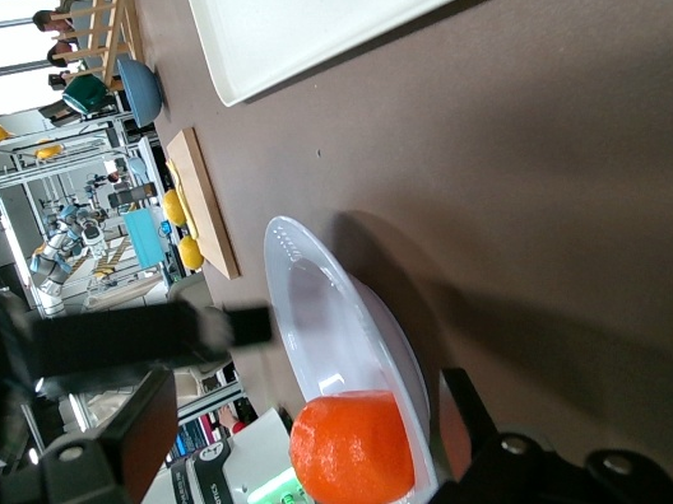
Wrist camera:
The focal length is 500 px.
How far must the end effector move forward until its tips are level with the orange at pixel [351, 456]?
Around 7.0 cm.
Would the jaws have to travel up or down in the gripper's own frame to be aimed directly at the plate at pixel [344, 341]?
Down.
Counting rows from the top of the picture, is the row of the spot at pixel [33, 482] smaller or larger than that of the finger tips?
Larger.
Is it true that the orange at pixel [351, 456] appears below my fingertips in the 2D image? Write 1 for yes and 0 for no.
1.
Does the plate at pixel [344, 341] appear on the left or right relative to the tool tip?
Right.
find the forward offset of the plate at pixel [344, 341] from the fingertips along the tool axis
Around 18.7 cm.
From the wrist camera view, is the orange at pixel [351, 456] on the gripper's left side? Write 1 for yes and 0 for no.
0
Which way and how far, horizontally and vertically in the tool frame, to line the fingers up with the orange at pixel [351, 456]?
Right 1.7 cm, down 7.5 cm.
